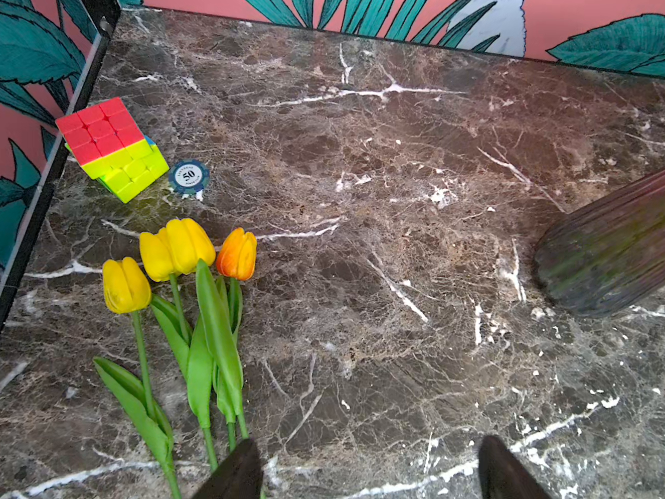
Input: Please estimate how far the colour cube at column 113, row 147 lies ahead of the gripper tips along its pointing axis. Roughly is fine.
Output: The gripper's remaining advance to be level with the colour cube at column 113, row 147 is 24 centimeters.
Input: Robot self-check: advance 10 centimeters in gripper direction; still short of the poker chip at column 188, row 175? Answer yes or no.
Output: Yes
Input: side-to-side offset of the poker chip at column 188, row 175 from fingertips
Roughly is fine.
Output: The lateral offset of the poker chip at column 188, row 175 from the gripper fingertips is 19 centimeters left.
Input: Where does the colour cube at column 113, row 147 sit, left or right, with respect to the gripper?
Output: In the photo, the colour cube at column 113, row 147 is found to the left of the gripper.
